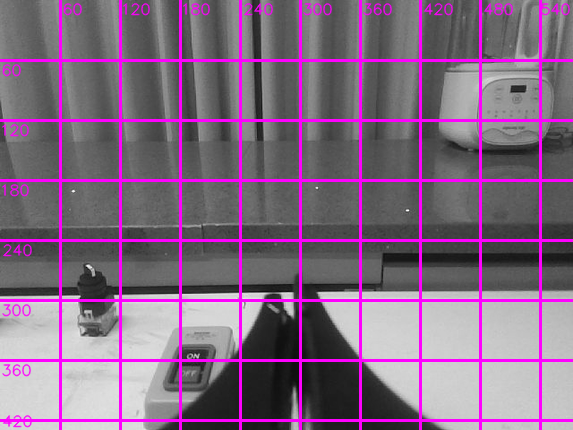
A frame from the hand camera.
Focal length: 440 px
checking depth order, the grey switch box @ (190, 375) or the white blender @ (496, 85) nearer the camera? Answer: The grey switch box
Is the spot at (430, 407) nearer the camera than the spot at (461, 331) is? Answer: Yes
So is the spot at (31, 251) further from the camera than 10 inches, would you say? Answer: Yes
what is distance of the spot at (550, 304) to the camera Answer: About 21.0 inches
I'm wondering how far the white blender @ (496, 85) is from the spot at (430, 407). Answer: About 26.8 inches
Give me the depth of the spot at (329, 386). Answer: About 2.8 inches
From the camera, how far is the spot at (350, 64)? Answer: About 42.9 inches
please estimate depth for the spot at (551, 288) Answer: About 22.3 inches
